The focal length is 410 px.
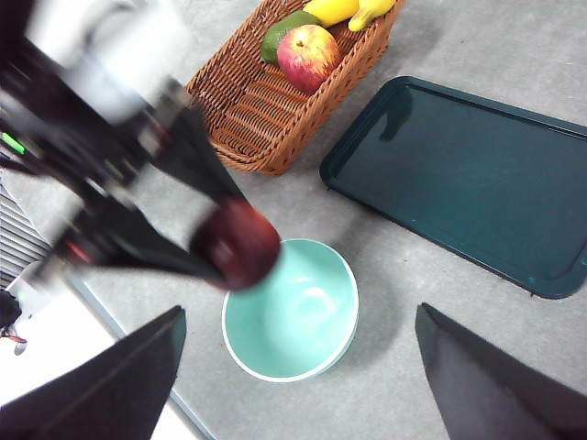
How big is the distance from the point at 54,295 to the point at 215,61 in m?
0.360

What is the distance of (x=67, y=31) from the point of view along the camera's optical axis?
161mm

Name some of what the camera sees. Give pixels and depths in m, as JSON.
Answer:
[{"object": "plum", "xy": [240, 244], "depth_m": 0.231}, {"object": "dark tray", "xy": [467, 178], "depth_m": 0.396}]

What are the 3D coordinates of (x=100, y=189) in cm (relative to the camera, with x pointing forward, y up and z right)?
(20.9, 1.5, -10.1)

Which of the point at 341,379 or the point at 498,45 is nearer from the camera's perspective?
the point at 341,379

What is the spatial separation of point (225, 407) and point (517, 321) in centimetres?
25.9

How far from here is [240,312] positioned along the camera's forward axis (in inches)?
14.45

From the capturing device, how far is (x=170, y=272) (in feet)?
0.739

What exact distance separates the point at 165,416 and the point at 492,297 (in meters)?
0.311

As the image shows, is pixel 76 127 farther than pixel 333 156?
No

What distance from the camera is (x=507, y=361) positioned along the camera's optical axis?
8.7 cm

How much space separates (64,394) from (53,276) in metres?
0.175

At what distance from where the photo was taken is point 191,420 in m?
0.383

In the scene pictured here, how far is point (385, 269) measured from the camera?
1.264 feet

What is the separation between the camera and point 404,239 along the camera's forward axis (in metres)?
0.393

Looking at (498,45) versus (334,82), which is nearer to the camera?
(334,82)

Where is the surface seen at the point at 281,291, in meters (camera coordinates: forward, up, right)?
(0.392, -0.070, -0.019)

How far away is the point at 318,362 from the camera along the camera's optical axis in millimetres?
346
